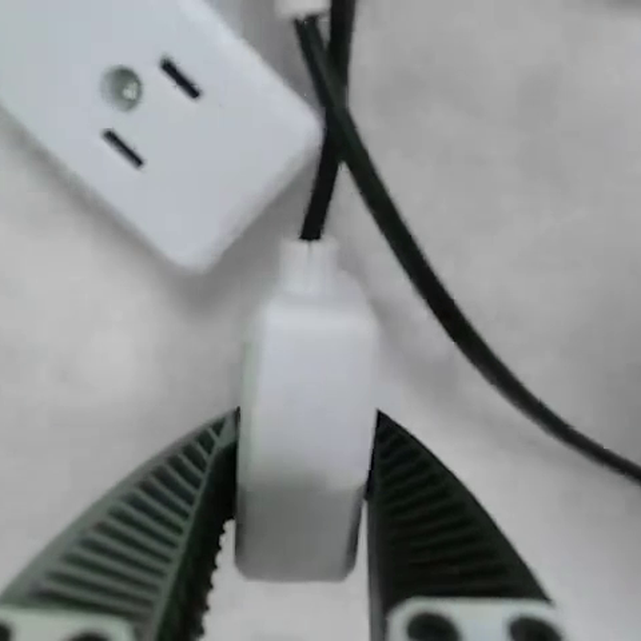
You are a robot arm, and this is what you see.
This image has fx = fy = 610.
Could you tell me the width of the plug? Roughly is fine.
2 centimetres
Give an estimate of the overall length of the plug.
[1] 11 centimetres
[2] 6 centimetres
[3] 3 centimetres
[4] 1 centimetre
2
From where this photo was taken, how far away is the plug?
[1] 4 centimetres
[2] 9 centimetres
2
